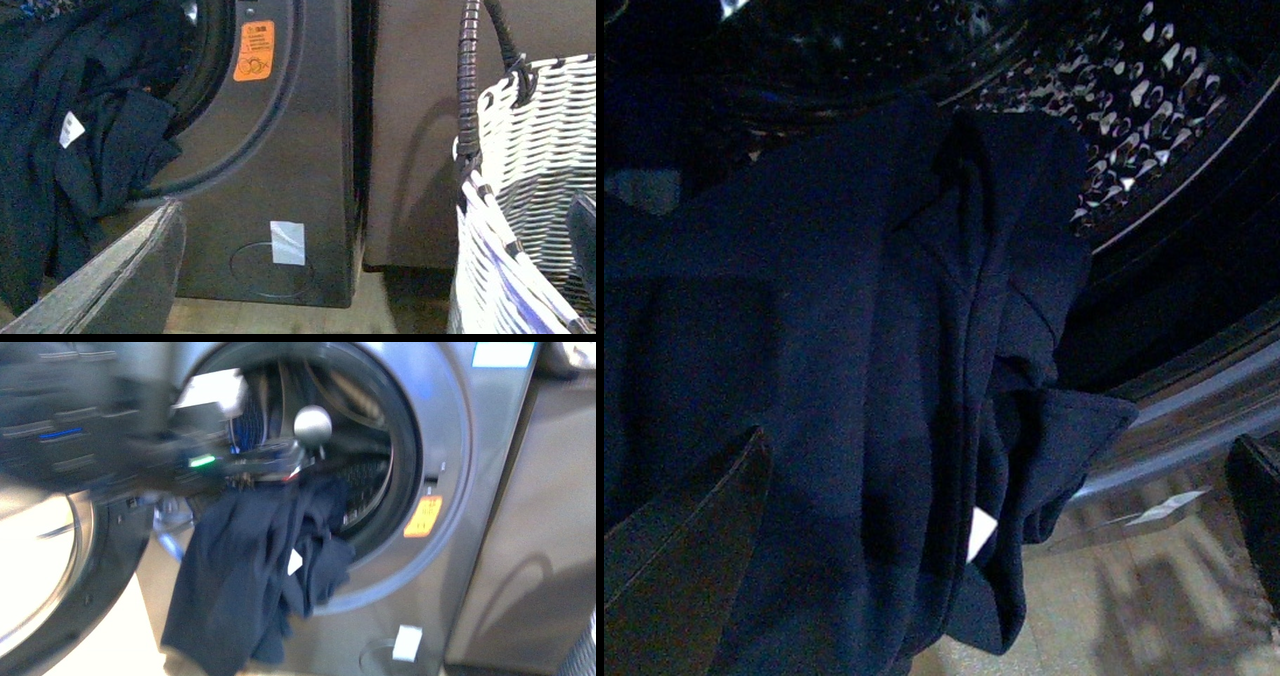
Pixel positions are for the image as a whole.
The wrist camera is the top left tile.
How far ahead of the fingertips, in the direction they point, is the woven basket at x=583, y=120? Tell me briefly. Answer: About 28.8 cm.
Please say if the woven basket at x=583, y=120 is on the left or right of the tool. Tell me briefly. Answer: Right, that's it.
